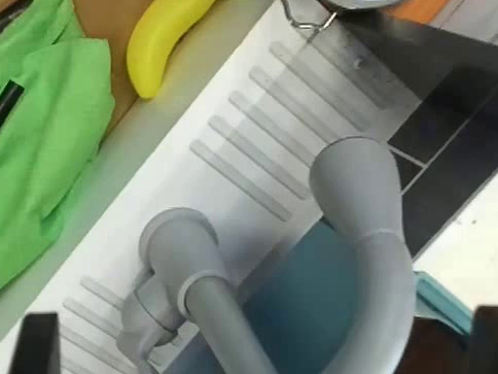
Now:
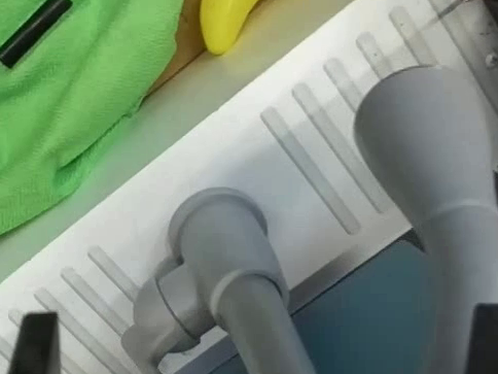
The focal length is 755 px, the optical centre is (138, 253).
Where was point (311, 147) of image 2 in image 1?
[235, 162]
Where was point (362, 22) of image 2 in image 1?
[251, 58]
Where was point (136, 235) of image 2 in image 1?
[114, 260]
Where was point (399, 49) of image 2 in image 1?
[284, 72]
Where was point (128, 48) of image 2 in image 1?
[75, 115]
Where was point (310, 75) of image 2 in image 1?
[220, 108]
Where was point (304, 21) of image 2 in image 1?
[207, 64]
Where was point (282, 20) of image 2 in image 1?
[192, 63]
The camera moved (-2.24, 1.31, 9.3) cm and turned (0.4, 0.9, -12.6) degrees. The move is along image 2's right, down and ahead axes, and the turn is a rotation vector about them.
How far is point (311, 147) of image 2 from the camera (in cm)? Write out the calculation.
Same point in image 1: (235, 162)
Lens distortion: small
Without the rotation = (235, 162) rotated by (-0.4, -0.9, 12.6) degrees = (240, 189)
Parallax in x = 240 − 311 = -71 px
Pixels from centre = 240 − 138 = 102 px
Depth = (focal length × move right − pixels from centre × move ahead) / parallax = (755 × (-2.24) − 102 × 9.3) / (-71) = (-1691.2 − 948.6) / (-71) = -2639.8 / (-71) = 37.2 cm
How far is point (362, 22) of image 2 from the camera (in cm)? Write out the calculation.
Same point in image 1: (251, 58)
Lens distortion: small
Without the rotation = (251, 58) rotated by (-0.4, -0.9, 12.6) degrees = (278, 92)
Parallax in x = 278 − 362 = -84 px
Pixels from centre = 278 − 138 = 140 px
Depth = (focal length × move right − pixels from centre × move ahead) / parallax = (755 × (-2.24) − 140 × 9.3) / (-84) = (-1691.2 − 1302) / (-84) = -2993.2 / (-84) = 35.6 cm
